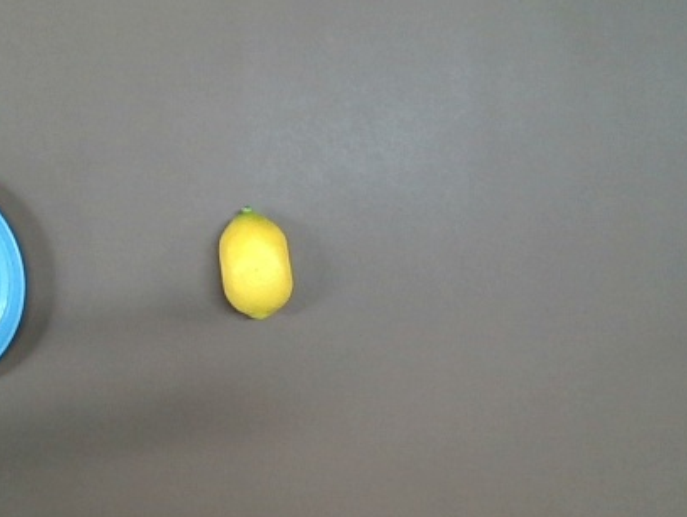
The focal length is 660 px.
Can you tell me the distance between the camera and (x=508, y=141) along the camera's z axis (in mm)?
593

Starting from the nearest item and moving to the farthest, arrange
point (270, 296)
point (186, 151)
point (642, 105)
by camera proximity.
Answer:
1. point (270, 296)
2. point (186, 151)
3. point (642, 105)

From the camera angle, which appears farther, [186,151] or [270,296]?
[186,151]

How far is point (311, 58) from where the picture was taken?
567 millimetres

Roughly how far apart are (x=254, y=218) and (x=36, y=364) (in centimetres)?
23.7

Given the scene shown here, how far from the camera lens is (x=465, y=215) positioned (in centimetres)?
59.3

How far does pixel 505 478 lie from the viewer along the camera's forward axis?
61.5cm

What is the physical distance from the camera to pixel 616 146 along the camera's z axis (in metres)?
0.605

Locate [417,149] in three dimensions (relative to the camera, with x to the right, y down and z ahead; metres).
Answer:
(0.063, -0.093, 0.584)

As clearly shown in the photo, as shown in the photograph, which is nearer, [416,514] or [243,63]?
[243,63]

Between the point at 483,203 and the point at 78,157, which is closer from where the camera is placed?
the point at 78,157

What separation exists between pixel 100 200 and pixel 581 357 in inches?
17.89

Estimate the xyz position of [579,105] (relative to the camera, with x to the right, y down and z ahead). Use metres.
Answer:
(0.204, -0.131, 0.598)

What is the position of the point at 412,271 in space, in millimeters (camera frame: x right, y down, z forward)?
(60, 12, 591)

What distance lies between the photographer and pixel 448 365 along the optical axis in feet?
1.970

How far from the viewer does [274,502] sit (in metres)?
0.589

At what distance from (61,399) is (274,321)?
204mm

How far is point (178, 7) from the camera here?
21.67 inches

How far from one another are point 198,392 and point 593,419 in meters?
0.367

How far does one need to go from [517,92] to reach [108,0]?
1.163ft

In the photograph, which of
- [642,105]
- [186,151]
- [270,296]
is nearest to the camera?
[270,296]

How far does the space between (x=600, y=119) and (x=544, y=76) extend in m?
0.062

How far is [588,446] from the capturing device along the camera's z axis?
0.623 metres
